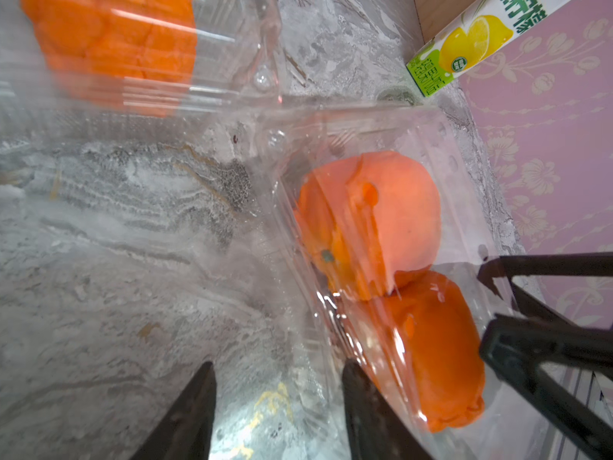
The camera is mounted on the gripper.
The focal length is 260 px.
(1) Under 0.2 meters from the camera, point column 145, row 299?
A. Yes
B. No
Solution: A
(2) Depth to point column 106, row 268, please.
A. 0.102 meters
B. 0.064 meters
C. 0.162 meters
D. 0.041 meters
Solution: A
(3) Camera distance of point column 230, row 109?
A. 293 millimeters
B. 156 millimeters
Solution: B
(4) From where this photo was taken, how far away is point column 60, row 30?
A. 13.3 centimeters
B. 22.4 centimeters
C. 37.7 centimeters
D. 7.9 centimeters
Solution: D
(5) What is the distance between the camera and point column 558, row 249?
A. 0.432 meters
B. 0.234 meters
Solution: A
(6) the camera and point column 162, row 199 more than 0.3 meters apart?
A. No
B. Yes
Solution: A
